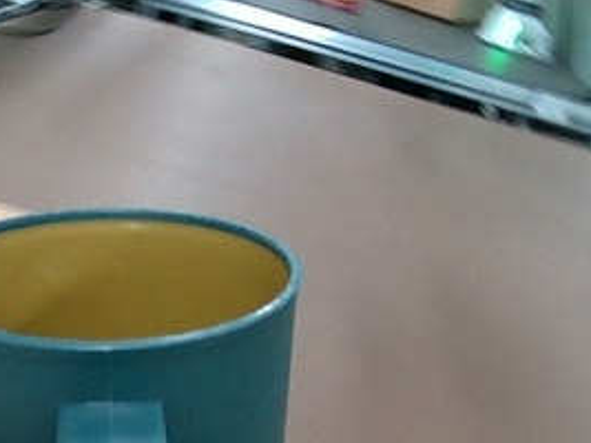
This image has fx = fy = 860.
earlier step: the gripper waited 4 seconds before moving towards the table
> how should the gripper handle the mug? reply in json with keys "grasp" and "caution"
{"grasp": "hold it by the handle or pinch the rim gently", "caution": "keep it upright and don't squeeze too hard"}
> How far is point (229, 204) from where the picture was taken in m?
0.780
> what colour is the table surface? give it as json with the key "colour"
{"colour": "pinkish brown"}
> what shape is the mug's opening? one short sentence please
the mug's opening is round.
> Of point (18, 202) and the cup seen at (100, 413), which sits deeper in the scene?
point (18, 202)
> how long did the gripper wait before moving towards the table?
4 seconds
